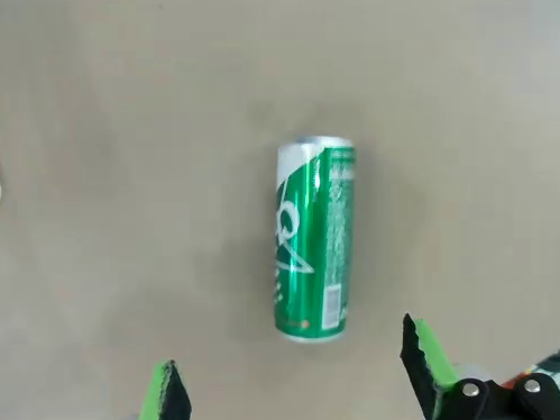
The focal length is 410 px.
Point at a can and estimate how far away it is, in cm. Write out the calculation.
Pixel: (314, 240)
Edges: (311, 341), (316, 137)
Size in pixels = sqrt((316 - 311)**2 + (341 - 137)**2) = 204 px
Actual size ~ 12.0 cm
Depth = focal length * actual size / size in pixels = 410 * 12.0 / 204 = 24.1 cm
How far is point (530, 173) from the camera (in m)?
0.292
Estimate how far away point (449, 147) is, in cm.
28.0
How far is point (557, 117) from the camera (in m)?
0.287
